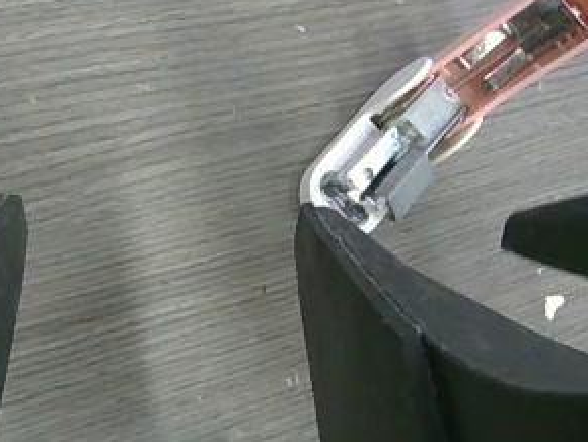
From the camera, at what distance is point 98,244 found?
0.225m

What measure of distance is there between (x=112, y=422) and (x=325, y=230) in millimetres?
119

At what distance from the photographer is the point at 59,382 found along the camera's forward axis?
0.214 metres

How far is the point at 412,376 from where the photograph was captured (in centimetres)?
8.3

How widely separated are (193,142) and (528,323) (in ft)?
0.438

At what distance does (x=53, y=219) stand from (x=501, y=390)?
6.87 inches

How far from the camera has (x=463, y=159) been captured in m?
0.292

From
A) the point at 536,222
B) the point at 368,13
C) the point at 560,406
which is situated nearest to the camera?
the point at 560,406

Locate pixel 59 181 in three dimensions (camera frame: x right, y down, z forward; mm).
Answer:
(-67, -11, 222)

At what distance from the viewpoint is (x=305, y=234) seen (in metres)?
0.137

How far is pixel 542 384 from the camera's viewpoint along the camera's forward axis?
0.231 feet

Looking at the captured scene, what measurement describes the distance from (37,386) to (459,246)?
5.84 inches

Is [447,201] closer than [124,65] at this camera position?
No

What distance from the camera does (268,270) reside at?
24.9 cm

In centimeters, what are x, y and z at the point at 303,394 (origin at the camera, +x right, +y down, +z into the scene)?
(0.2, 5.1, 24.8)

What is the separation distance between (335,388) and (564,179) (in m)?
0.220

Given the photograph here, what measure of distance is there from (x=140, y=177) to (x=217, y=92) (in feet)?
0.127

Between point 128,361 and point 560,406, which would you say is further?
point 128,361

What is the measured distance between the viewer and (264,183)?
25.3 centimetres

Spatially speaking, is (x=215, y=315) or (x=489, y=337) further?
(x=215, y=315)

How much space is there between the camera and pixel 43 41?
22.5cm

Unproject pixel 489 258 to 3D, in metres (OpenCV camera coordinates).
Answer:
(0.066, 0.012, 0.289)

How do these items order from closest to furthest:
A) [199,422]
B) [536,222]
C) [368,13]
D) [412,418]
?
[412,418]
[536,222]
[199,422]
[368,13]
